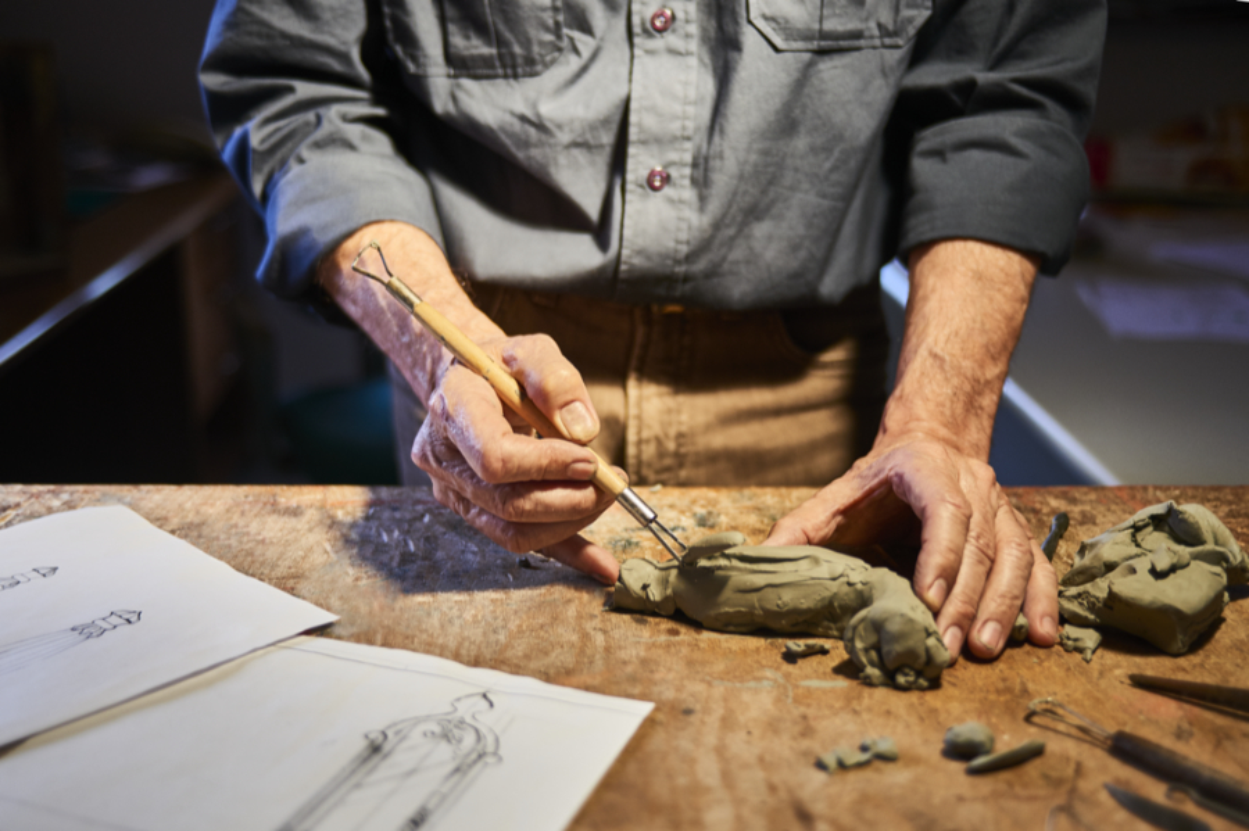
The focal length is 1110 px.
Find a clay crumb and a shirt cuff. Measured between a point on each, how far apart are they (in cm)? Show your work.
Clay crumb: at (1006, 758), depth ≈ 50.0 cm
Shirt cuff: at (997, 186), depth ≈ 78.1 cm
Gap in the image plane ≈ 32.7 cm
Depth gap = 78.1 - 50.0 = 28.1 cm
Straight-line distance = √(gap in the image plane² + depth gap²) = √(32.7² + 28.1²) = 43.1 cm
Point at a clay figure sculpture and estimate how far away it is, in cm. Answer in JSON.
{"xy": [795, 601], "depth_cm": 59.5}
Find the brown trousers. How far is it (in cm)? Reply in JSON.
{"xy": [708, 387], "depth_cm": 86.6}
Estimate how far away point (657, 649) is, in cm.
58.5
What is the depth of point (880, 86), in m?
0.799
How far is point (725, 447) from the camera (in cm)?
88.9
